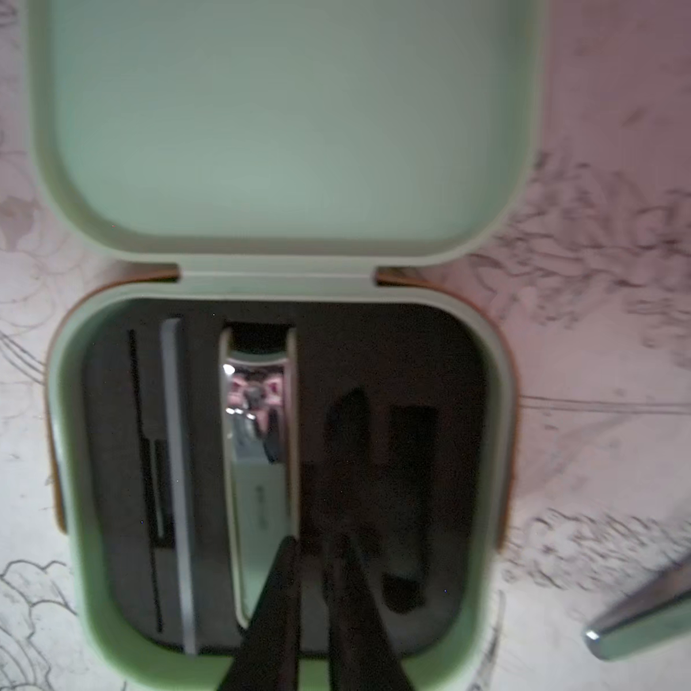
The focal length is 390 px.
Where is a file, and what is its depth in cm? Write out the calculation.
Position in the image: (180, 478)
Endpoints: (169, 319), (192, 655)
Size in the image = √((192 - 169)² + (655 - 319)²) = 337 px
True size ≈ 8.9 cm
Depth = focal length × true size / size in the image = 390 × 8.9 / 337 = 10.3 cm
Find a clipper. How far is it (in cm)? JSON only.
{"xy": [261, 478], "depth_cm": 9.6}
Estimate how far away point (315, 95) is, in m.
0.091
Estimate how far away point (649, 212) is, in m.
0.097
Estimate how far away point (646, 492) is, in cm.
11.2
